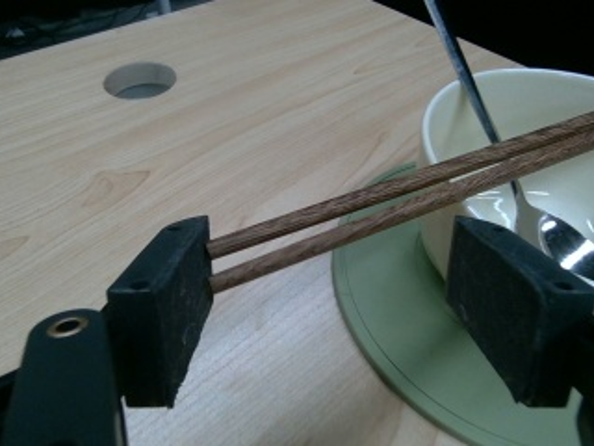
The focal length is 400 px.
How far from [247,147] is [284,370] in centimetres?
13.6

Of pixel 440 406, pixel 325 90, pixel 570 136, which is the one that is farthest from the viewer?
pixel 325 90

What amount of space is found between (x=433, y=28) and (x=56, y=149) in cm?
32.4

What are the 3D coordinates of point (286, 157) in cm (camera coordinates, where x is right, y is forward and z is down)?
(-0.6, 23.8, -3.9)

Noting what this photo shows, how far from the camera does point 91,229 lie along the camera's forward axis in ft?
0.641

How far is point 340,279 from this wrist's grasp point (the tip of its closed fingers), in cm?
7.0

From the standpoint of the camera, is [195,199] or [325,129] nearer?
[195,199]

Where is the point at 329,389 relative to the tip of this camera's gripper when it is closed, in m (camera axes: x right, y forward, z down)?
(0.004, 0.039, 0.055)

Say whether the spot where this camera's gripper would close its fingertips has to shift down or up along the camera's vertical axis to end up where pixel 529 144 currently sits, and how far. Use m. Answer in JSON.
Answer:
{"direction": "up", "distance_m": 0.030}

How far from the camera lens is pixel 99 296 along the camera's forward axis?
17.2 centimetres

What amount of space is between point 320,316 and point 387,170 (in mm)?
103

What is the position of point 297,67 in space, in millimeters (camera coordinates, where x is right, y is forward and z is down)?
(1, 307, -118)

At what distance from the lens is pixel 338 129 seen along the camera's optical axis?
0.259 meters

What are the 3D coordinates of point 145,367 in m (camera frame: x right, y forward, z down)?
(-0.027, 0.070, 0.025)

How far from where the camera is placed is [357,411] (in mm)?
148

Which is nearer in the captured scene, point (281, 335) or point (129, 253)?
point (281, 335)

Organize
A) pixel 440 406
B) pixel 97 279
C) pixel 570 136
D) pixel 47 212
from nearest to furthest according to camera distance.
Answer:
pixel 570 136 → pixel 440 406 → pixel 97 279 → pixel 47 212

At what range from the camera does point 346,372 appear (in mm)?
157

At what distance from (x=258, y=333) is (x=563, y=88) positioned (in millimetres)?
171

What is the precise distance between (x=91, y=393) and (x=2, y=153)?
0.234 meters

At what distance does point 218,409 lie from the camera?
14.5 centimetres

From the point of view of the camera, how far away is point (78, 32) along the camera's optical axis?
1.684m

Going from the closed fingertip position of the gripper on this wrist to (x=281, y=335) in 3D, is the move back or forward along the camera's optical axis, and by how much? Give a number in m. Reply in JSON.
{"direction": "forward", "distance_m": 0.052}

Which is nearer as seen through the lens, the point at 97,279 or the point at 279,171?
the point at 97,279

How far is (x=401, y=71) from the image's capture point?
1.022ft

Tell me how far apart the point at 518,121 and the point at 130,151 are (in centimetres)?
20.7

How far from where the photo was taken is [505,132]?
19.3 cm
